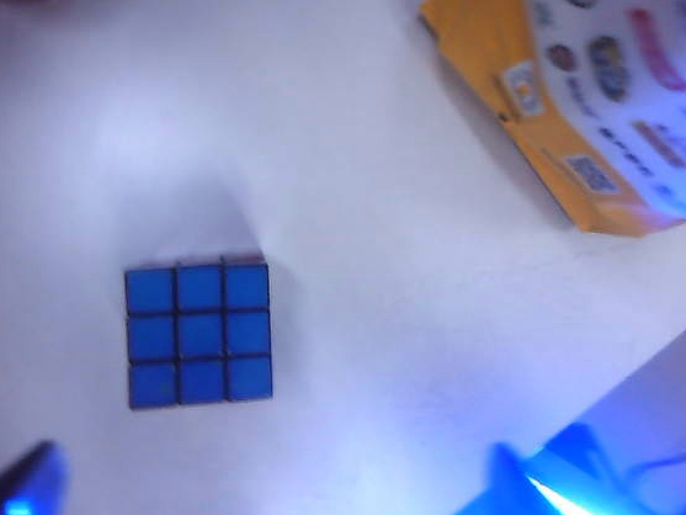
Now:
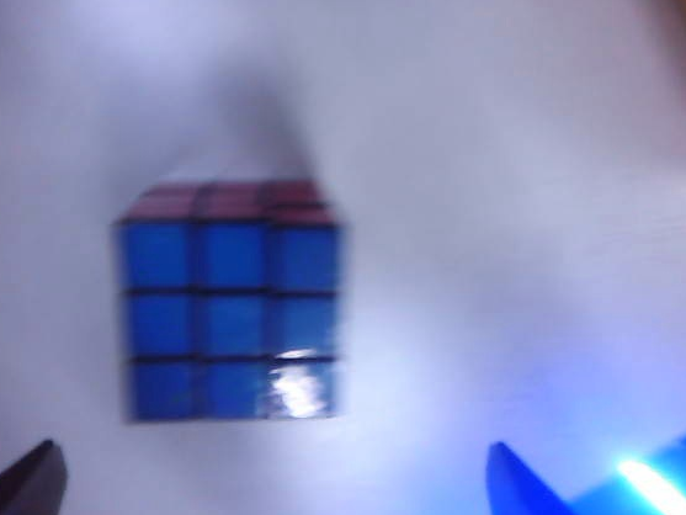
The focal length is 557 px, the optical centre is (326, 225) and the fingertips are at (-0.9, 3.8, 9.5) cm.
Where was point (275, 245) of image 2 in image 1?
[229, 279]
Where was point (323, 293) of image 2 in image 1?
[261, 309]
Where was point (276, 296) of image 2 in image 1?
[229, 312]
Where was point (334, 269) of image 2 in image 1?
[268, 293]
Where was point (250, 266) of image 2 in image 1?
[213, 293]
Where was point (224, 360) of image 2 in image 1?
[193, 360]
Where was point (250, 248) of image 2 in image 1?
[213, 281]
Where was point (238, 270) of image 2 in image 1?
[204, 296]
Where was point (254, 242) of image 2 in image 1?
[215, 278]
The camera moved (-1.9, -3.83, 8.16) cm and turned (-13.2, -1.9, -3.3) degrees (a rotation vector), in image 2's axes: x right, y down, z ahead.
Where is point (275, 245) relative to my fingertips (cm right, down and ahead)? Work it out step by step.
In image 1: (229, 279)
Lens distortion: small
With the camera's turn undone = (229, 279) rotated by (13.2, 1.9, 3.3) degrees = (248, 145)
Disparity in y = 145 − 245 = -100 px
Pixels from centre = 145 − 225 = -80 px
Depth = (focal length × move down − pixels from centre × move ahead) / disparity = (557 × (-3.83) − (-80) × 8.16) / (-100) = (-2133.31 − (-652.8)) / (-100) = -1480.51 / (-100) = 14.8 cm
Right of the camera = (x − centre x) × depth / focal length = (275 − 326) × 14.8 / 557 = -1.4 cm
Down from the camera = (y − centre y) × depth / focal length = (245 − 225) × 14.8 / 557 = 0.5 cm
Offset = (right, down, depth) − fingertips = (-1.4, 0.5, 14.8) − (-0.9, 3.8, 9.5) = (-0.5, -3.3, 5.3) cm
Would closing now pinch that exact spot? no
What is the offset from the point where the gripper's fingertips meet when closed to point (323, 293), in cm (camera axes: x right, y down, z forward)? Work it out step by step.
In image 1: (261, 309)
Lens distortion: small
With the camera's turn undone = (261, 309) rotated by (13.2, 1.9, 3.3) degrees = (279, 177)
Disparity in y = 177 − 293 = -116 px
Pixels from centre = 177 − 225 = -48 px
Depth = (focal length × move down − pixels from centre × move ahead) / disparity = (557 × (-3.83) − (-48) × 8.16) / (-116) = (-2133.31 − (-391.68)) / (-116) = -1741.63 / (-116) = 15.0 cm
Right of the camera = (x − centre x) × depth / focal length = (323 − 326) × 15.0 / 557 = -0.1 cm
Down from the camera = (y − centre y) × depth / focal length = (293 − 225) × 15.0 / 557 = 1.8 cm
Offset = (right, down, depth) − fingertips = (-0.1, 1.8, 15.0) − (-0.9, 3.8, 9.5) = (0.8, -2.0, 5.5) cm
Would closing now pinch that exact spot? no
